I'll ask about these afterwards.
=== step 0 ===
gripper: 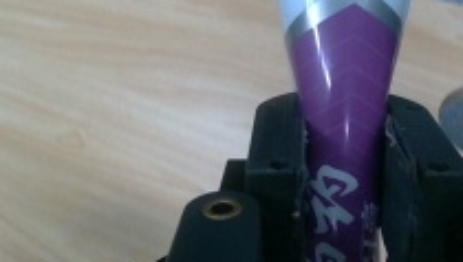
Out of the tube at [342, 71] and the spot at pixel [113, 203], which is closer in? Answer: The tube at [342, 71], I think.
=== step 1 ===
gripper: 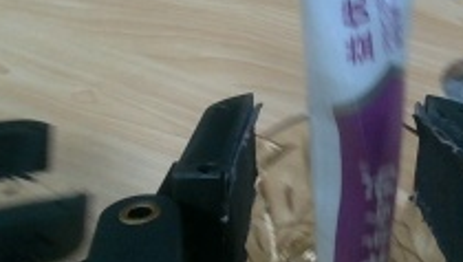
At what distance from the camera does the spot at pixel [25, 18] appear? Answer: Somewhere near 41.4cm.
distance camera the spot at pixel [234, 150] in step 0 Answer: 30.6cm.
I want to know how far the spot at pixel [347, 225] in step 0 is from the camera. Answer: 8.9cm.
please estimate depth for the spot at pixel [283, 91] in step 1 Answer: The depth is 31.6cm.
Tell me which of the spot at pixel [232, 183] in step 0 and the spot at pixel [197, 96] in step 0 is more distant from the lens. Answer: That would be the spot at pixel [197, 96] in step 0.
